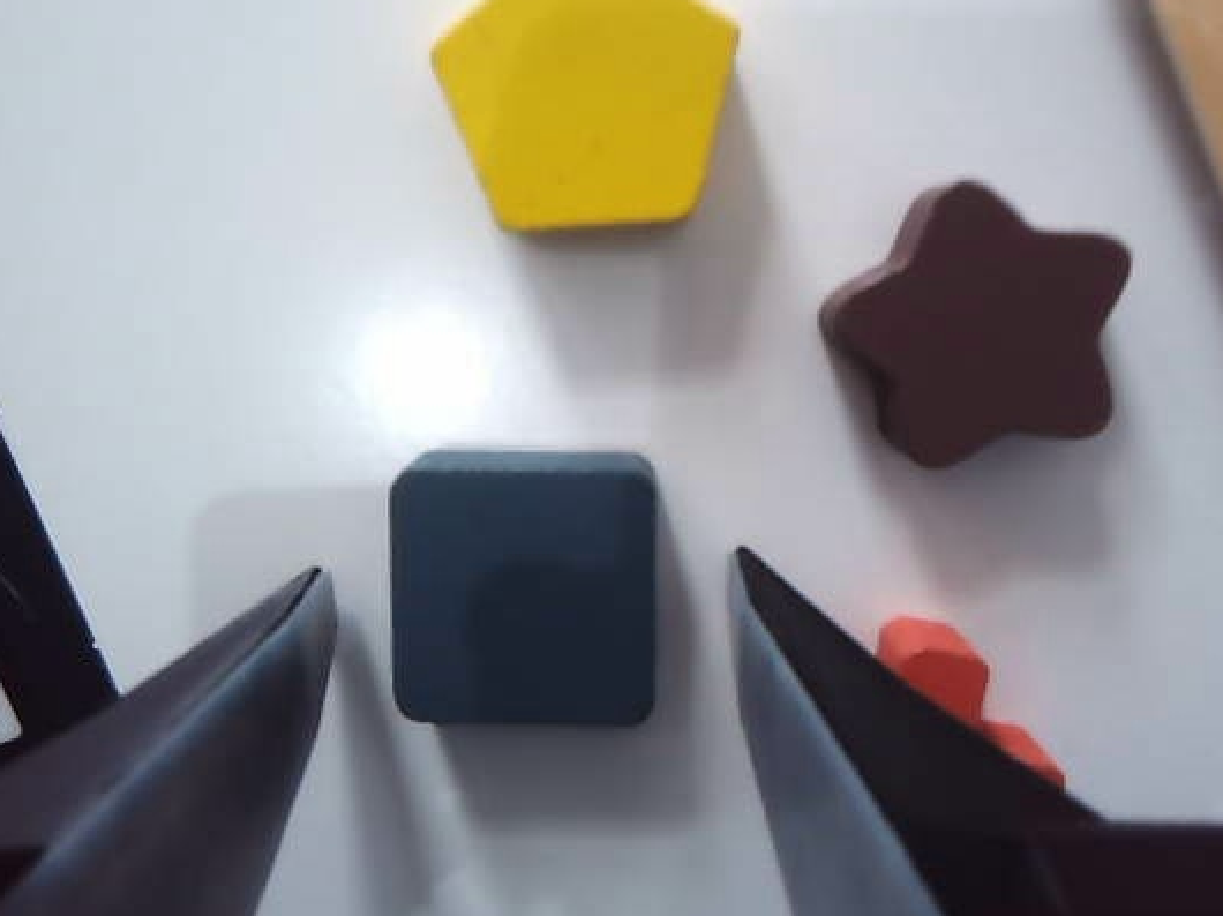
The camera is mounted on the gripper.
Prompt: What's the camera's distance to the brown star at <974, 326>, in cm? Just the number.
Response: 12

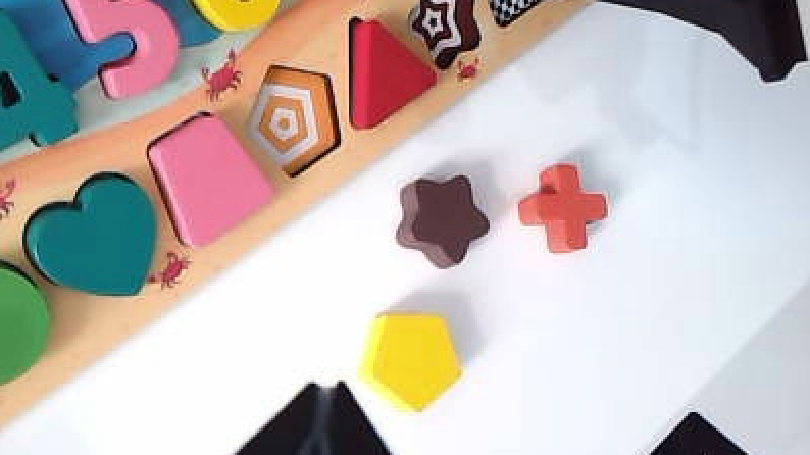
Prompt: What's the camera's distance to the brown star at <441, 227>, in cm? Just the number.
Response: 33

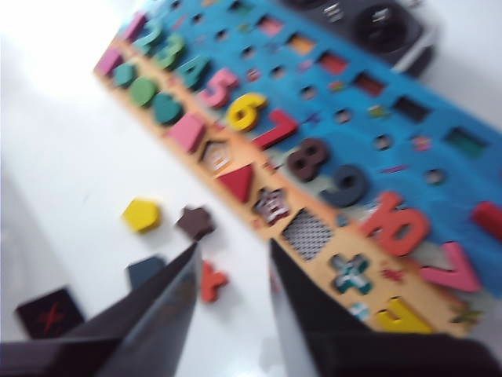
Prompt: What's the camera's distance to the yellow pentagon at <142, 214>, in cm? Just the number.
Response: 33

